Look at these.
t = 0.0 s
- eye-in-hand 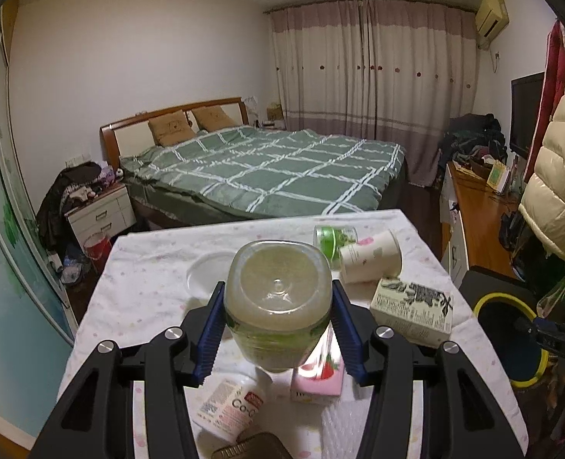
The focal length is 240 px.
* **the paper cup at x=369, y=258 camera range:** 0.315 metres.
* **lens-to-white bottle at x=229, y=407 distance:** 0.157 metres.
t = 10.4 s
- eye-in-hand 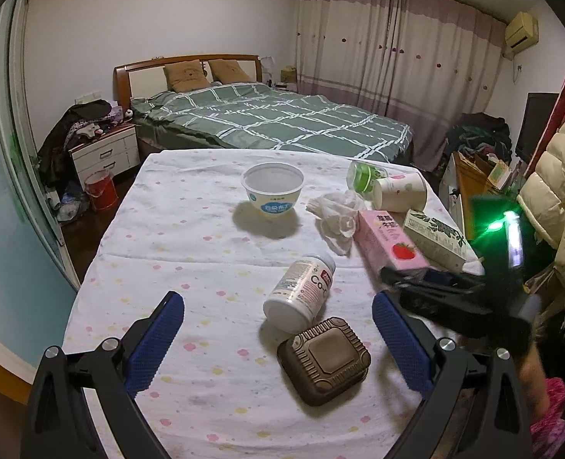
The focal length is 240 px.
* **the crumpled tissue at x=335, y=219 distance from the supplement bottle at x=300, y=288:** 0.146 metres.
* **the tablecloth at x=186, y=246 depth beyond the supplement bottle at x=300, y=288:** 0.082 metres.
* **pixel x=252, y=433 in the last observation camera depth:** 0.133 metres.
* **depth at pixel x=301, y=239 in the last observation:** 0.313 metres.
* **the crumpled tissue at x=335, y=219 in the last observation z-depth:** 0.317 metres.
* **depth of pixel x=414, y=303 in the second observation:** 0.161 metres.
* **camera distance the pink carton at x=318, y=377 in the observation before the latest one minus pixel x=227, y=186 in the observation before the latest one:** -1.018 metres.
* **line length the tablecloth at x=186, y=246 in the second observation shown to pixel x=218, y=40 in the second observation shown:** 2.855 metres.
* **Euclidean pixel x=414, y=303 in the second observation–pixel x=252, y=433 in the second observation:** 0.165 metres.
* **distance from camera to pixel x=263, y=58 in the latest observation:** 2.579 metres.
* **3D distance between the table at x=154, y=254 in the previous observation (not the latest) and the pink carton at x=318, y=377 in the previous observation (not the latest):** 0.366 metres.
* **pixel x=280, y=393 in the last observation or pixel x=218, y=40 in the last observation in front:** Pixel x=280, y=393 in the last observation.
